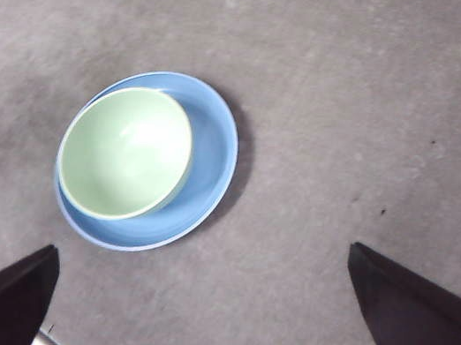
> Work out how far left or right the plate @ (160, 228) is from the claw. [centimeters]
left by 4.4 cm
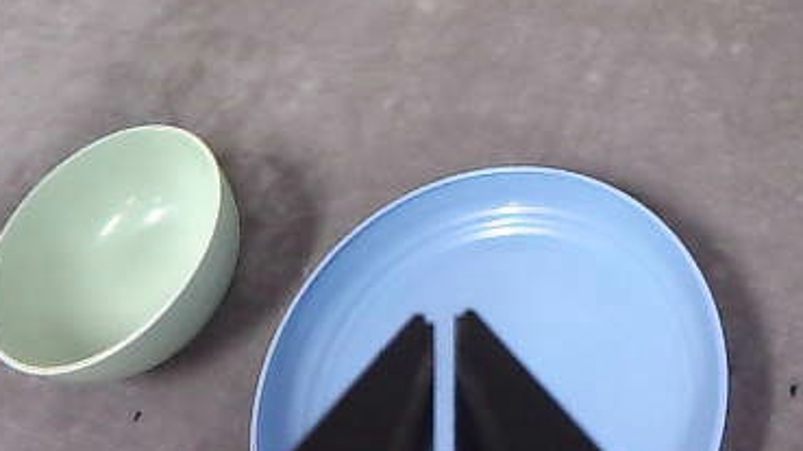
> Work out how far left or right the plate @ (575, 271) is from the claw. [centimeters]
right by 5.9 cm
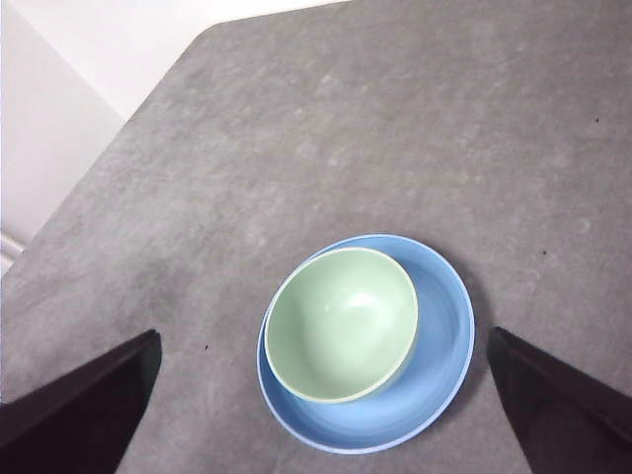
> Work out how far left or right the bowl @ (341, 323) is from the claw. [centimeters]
right by 1.6 cm
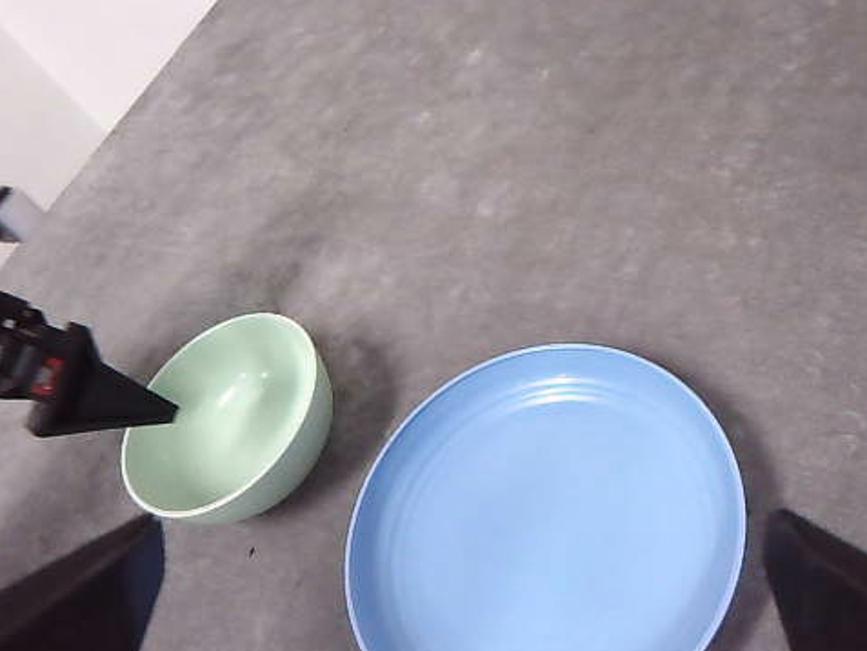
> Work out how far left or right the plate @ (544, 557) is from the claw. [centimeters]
right by 3.9 cm
